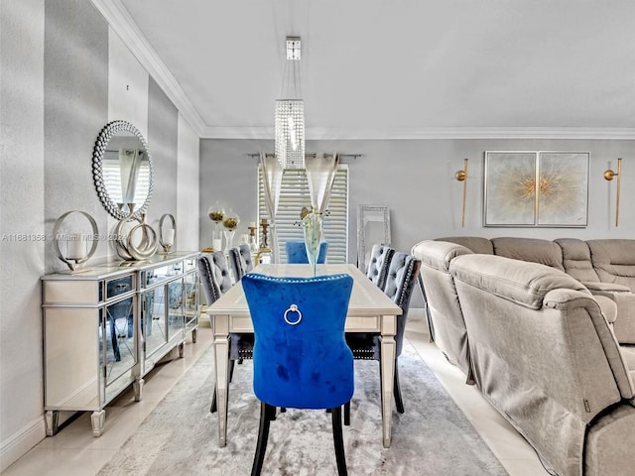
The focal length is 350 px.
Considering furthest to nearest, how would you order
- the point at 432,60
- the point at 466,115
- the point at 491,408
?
the point at 466,115 → the point at 432,60 → the point at 491,408

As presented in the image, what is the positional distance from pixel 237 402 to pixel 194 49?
2.60 meters

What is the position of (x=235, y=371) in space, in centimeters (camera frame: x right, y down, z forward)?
(-64, 105, 278)

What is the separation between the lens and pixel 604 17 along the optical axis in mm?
2283

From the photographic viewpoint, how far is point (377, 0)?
2.13m

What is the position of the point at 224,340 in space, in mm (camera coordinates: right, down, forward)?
(-464, 514, 1773)

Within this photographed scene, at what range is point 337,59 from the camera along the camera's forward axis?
2.83 meters

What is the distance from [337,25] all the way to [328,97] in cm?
126

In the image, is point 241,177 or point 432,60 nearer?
point 432,60

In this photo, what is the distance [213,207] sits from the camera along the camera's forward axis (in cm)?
475

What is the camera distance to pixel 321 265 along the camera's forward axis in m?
3.15

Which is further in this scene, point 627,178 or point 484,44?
point 627,178

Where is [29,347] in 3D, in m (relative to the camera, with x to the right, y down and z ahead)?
(-1.44, 0.55, 1.78)

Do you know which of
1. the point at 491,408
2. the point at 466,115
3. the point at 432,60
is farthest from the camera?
the point at 466,115

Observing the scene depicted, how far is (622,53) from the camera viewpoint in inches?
107

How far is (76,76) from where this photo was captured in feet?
6.98

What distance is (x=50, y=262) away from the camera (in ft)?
6.31

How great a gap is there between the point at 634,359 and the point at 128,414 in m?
2.80

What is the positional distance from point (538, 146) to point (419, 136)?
1584mm

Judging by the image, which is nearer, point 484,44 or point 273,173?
point 484,44

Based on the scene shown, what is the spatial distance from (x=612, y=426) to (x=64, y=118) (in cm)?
297

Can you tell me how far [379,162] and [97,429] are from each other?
159 inches

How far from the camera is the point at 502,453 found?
1786mm
